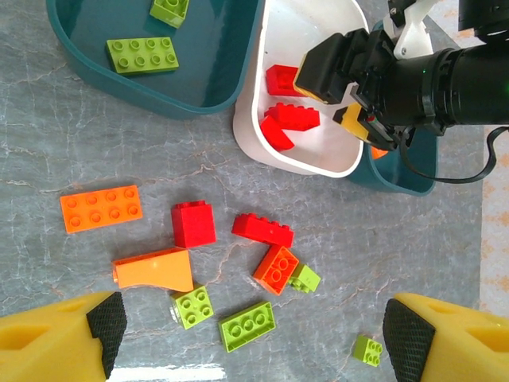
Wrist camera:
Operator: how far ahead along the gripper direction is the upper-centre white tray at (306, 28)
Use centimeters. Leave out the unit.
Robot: 42.7
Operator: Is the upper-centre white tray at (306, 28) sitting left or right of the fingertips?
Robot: right
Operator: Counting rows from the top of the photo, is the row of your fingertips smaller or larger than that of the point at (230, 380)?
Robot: smaller
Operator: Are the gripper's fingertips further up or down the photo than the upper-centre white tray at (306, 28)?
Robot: down
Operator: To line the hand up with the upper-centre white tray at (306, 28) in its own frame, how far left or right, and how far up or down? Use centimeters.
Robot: right 7.1, up 8.8
